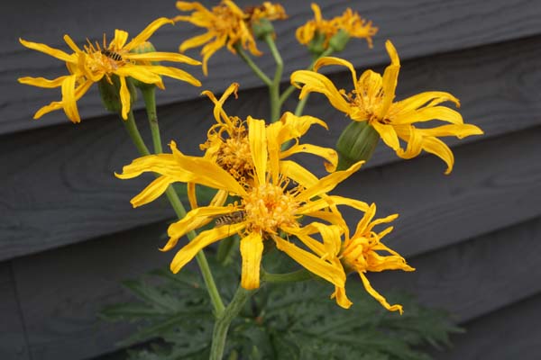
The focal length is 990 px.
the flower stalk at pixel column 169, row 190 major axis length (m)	0.09
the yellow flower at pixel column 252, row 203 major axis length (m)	0.08
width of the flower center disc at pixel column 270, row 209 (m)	0.02
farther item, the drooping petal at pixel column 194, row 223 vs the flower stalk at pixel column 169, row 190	flower stalk
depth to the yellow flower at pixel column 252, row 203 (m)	0.32
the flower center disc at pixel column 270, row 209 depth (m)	0.32
